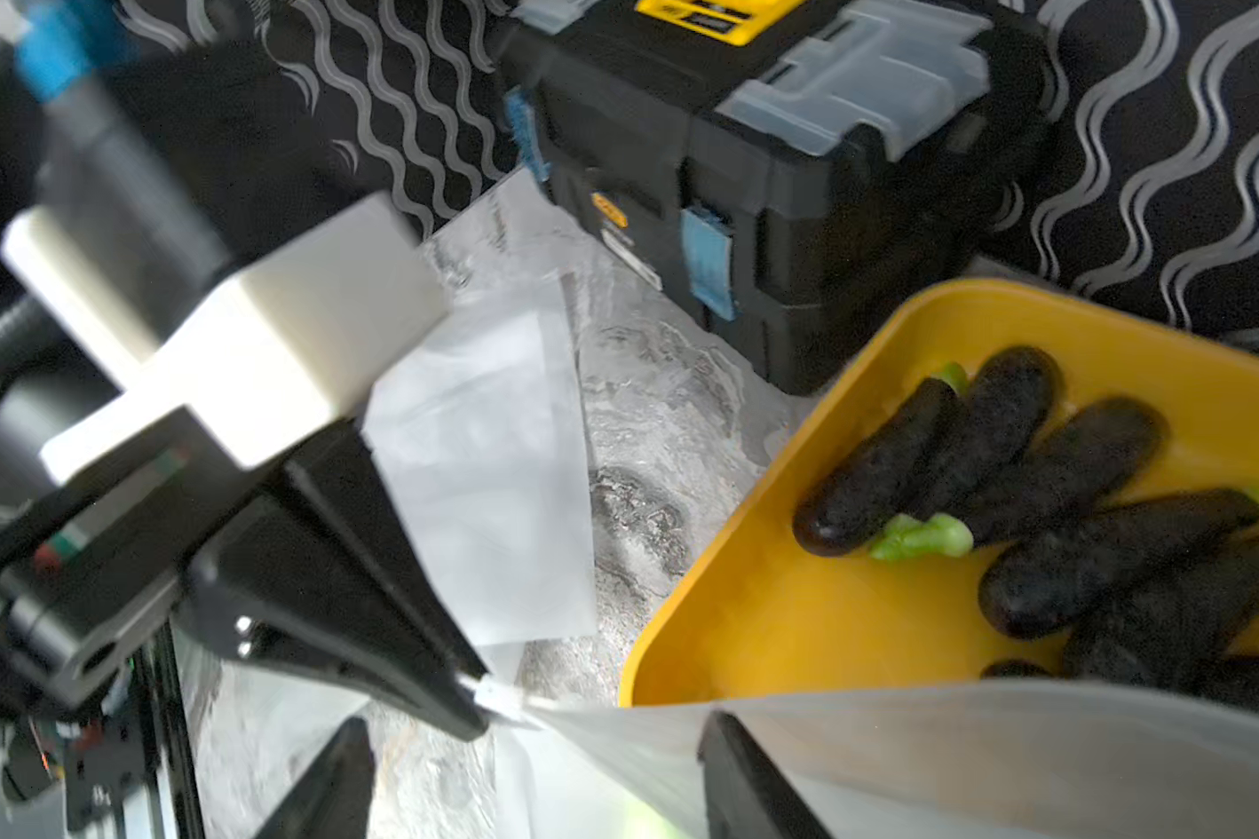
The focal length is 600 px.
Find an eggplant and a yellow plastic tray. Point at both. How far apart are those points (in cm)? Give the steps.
Eggplant: pixel (1091, 558), depth ≈ 30.4 cm
Yellow plastic tray: pixel (777, 621), depth ≈ 37.3 cm
Difference across the image ≈ 14.4 cm
Depth difference = 37.3 - 30.4 = 6.9 cm
Distance = √(difference across the image² + depth difference²) = √(14.4² + 6.9²) = 16.0 cm
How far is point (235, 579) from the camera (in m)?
0.12
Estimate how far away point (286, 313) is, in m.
0.08
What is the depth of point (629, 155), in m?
0.43
